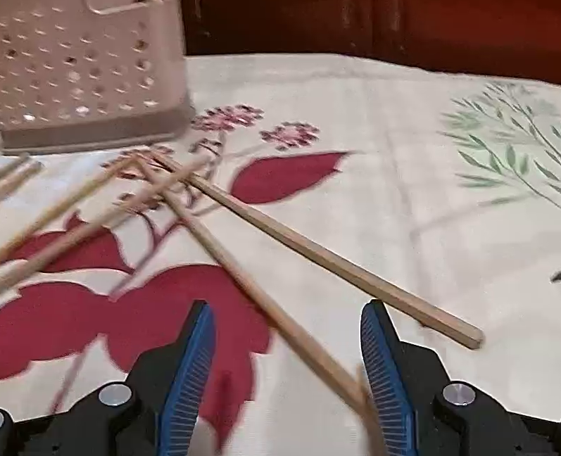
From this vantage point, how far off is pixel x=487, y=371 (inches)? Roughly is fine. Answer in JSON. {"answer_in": 5}
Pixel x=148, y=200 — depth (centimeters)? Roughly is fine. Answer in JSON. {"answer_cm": 25}
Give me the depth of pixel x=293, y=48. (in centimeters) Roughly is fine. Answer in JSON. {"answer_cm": 73}
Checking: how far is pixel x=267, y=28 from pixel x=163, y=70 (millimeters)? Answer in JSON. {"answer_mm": 519}
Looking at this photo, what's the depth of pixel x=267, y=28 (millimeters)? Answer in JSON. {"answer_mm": 741}
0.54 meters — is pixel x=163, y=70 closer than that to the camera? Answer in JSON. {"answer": true}
